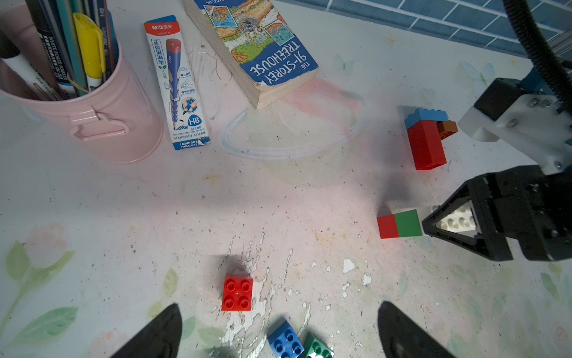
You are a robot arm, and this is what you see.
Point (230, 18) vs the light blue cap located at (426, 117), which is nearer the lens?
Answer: Point (230, 18).
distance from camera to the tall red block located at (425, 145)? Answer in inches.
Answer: 13.6 in.
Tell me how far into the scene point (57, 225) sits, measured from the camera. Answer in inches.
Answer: 9.0 in.
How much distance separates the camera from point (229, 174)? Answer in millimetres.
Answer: 287 mm.
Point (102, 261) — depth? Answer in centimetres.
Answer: 23.1 cm.
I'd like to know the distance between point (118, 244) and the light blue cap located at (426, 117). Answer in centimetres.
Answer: 50.5 cm.
